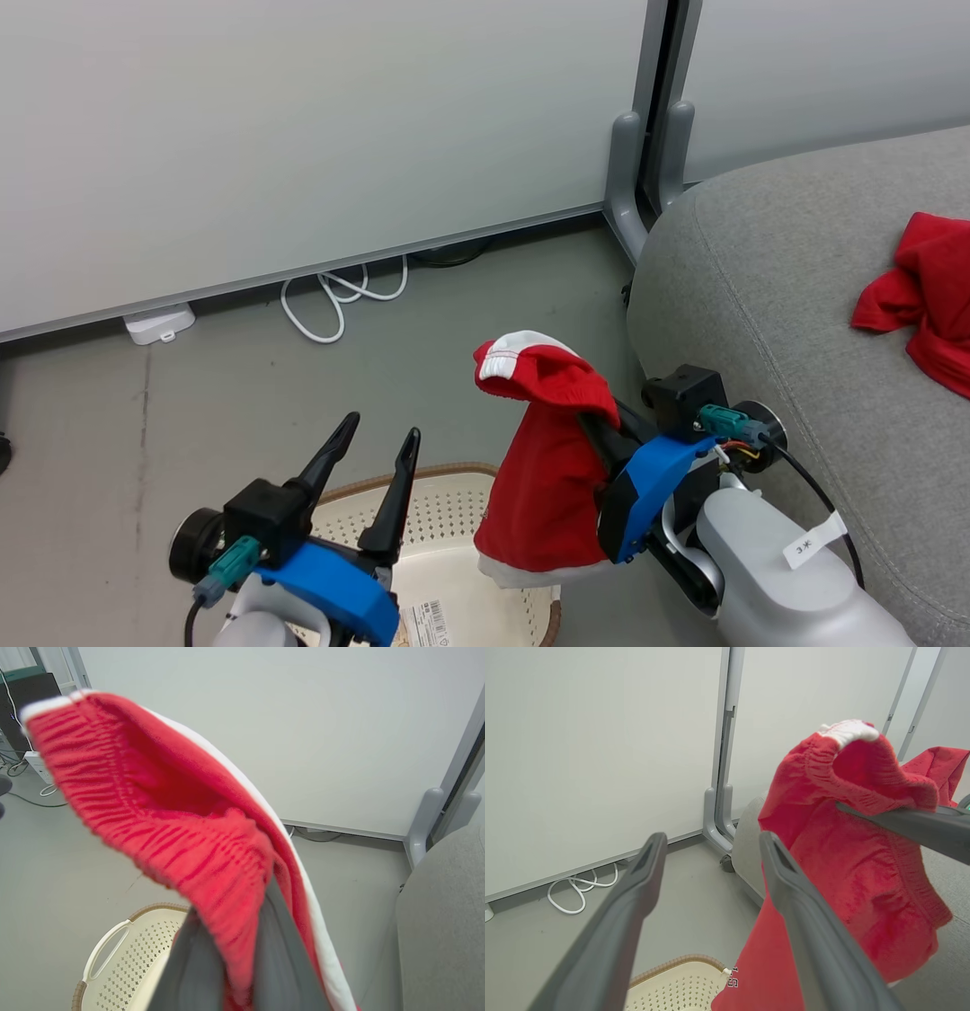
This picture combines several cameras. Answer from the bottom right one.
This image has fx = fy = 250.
Please compute the straight-line distance between the cloth seen at (853, 863) and the spot at pixel (619, 922).
14.6 centimetres
Please compute the straight-line distance between the spot at pixel (531, 700) and the spot at pixel (562, 905).
51.5 centimetres
Please compute the straight-line distance between the spot at pixel (699, 692) and the spot at pixel (530, 936).
75.9 centimetres
Please compute the straight-line distance between the spot at pixel (907, 920) and the spot at pixel (921, 738).
148.4 centimetres
Checking: how far is the cloth seen at (853, 863) from my camera right now?
16.1 centimetres
